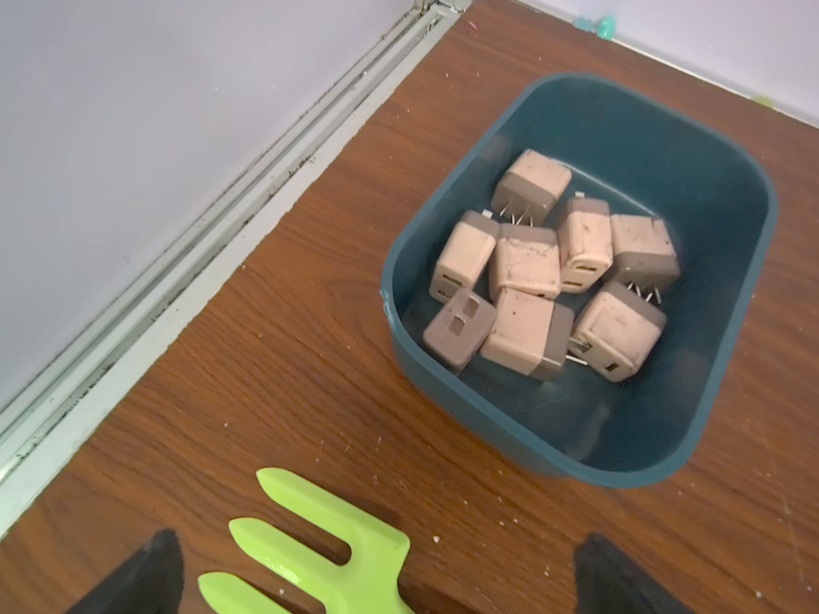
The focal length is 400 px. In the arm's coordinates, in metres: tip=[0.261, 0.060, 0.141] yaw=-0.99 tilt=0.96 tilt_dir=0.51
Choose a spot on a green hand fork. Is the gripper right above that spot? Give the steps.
Green hand fork: pixel (326, 563)
Spot straight below the gripper: (348, 526)
Gap right in the image: about -0.011 m
Gap up in the image: about -0.015 m
Image right, in the arm's axes = (cos(yaw), sin(yaw)) = (cos(-0.99), sin(-0.99)) = (0.549, -0.836)
Image up, in the arm's axes = (-sin(yaw), cos(yaw)) = (0.836, 0.549)
Move = gap right * image right + gap up * image up = -0.011 * (0.549, -0.836) + (-0.015) * (0.836, 0.549) = (-0.019, 0.001) m
Goal = tip + move = (0.261, 0.060) + (-0.019, 0.001) = (0.242, 0.061) m
Distance to move = sqrt((-0.019)^2 + 0.001^2) = 0.019 m
Lined up (within 0.02 m)? 0.019 < 0.02, so yes
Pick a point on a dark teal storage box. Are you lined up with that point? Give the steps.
Dark teal storage box: pixel (719, 358)
Spot straight below the gripper: (348, 526)
Gap right in the image: about 0.175 m
Gap up in the image: about 0.066 m
Image right, in the arm's axes = (cos(yaw), sin(yaw)) = (cos(-0.99), sin(-0.99)) = (0.549, -0.836)
Image up, in the arm's axes = (-sin(yaw), cos(yaw)) = (0.836, 0.549)
Move = gap right * image right + gap up * image up = 0.175 * (0.549, -0.836) + 0.066 * (0.836, 0.549) = (0.151, -0.110) m
Goal = tip + move = (0.261, 0.060) + (0.151, -0.110) = (0.412, -0.050) m
Distance to move = sqrt(0.151^2 + (-0.110)^2) = 0.187 m
Lined up (within 0.02 m)? 0.187 >= 0.02, so no
